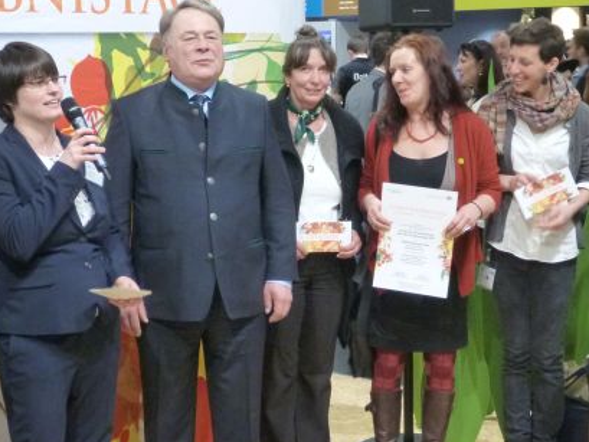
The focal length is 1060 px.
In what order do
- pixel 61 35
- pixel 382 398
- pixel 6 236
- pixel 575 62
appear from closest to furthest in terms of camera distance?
1. pixel 6 236
2. pixel 61 35
3. pixel 382 398
4. pixel 575 62

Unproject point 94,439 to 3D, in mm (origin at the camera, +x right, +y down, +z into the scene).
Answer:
(-536, 587, 2862)

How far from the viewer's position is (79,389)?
9.17 feet

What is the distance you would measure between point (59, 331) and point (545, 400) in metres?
1.86

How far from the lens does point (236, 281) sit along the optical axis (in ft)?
10.1

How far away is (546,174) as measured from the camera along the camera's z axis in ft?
11.8

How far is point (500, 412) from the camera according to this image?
158 inches

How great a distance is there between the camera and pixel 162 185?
302cm

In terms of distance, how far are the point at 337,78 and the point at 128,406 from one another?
4.67 metres

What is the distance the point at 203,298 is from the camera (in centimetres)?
304

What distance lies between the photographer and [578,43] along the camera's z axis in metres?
6.65

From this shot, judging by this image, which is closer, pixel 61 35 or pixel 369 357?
pixel 61 35

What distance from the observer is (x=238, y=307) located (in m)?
3.09

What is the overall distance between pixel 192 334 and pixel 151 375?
0.17 metres

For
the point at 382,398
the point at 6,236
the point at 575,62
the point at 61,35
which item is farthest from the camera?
the point at 575,62

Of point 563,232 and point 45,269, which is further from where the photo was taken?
point 563,232

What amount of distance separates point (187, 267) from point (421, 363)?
1497 mm

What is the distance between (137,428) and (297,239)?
80cm

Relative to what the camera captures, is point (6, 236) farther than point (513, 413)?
No

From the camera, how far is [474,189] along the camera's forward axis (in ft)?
11.6

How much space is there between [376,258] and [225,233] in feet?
2.28

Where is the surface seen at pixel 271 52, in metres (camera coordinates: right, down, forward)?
(-0.08, -0.59, 3.72)

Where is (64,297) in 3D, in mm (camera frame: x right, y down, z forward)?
(-581, 192, 2687)
